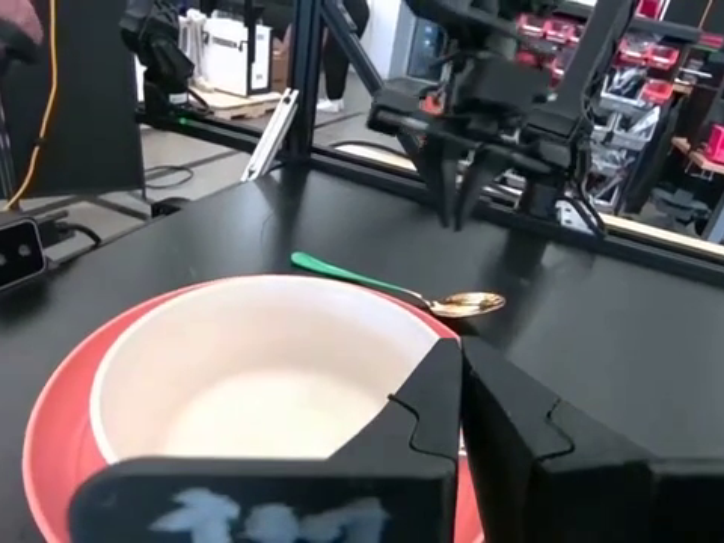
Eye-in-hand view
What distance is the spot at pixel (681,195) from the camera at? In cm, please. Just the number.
261.1

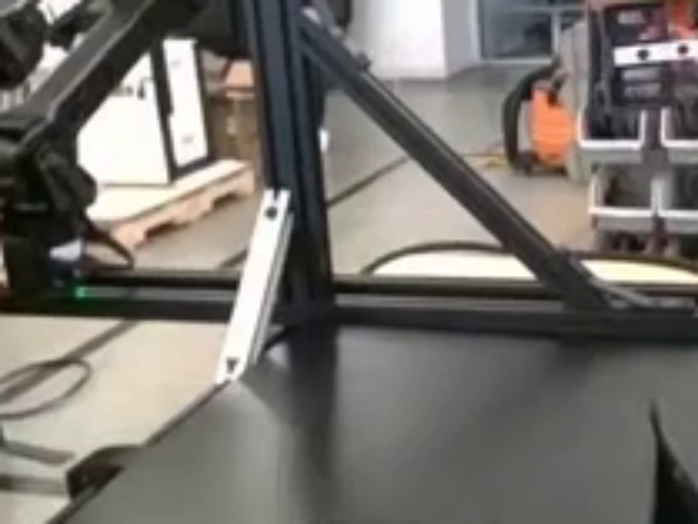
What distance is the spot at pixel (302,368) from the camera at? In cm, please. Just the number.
74.5

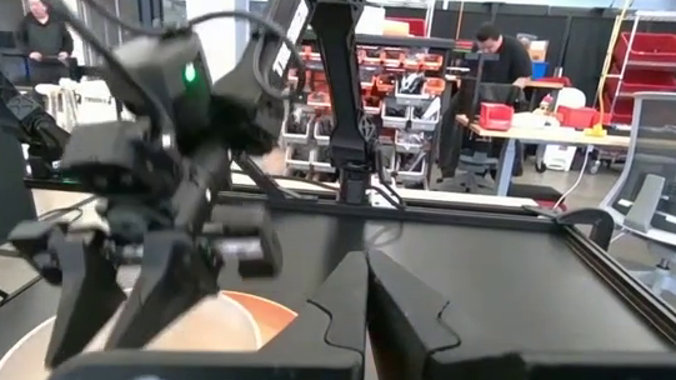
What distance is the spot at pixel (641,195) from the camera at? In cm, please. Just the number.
195.1

